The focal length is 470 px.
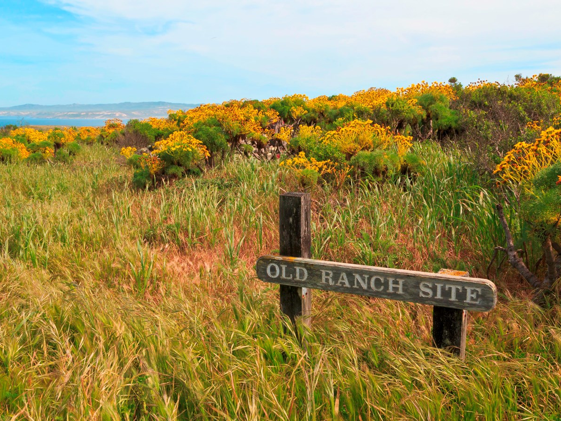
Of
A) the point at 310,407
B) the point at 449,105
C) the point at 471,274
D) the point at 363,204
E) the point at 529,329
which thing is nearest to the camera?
the point at 310,407

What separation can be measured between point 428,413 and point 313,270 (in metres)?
0.91

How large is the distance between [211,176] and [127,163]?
7.31 ft

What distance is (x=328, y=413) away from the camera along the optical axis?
2273mm

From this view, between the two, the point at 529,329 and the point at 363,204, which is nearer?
the point at 529,329

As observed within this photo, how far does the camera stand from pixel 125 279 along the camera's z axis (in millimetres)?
3942

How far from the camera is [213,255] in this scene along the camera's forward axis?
463 centimetres

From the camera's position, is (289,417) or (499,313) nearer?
(289,417)

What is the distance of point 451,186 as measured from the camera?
18.0 feet

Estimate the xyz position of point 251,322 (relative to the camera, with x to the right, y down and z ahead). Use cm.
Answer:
(-19, 72, 301)

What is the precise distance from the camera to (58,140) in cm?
1443

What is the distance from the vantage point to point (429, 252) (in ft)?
14.2

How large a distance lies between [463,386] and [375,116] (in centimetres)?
774

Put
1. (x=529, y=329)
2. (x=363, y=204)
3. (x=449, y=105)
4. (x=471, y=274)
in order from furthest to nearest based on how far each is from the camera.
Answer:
(x=449, y=105), (x=363, y=204), (x=471, y=274), (x=529, y=329)

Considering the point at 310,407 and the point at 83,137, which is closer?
the point at 310,407

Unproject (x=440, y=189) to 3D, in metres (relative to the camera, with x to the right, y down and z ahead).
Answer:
(1.78, -0.24, 5.40)

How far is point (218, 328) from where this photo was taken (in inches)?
111

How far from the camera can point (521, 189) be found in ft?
12.6

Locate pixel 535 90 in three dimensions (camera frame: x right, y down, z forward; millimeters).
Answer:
(5370, -2540, 10329)

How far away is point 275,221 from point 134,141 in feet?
35.2

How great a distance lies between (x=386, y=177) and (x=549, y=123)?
311 centimetres

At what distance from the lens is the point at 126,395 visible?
2.29 metres

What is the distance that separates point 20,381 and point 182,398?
2.80ft
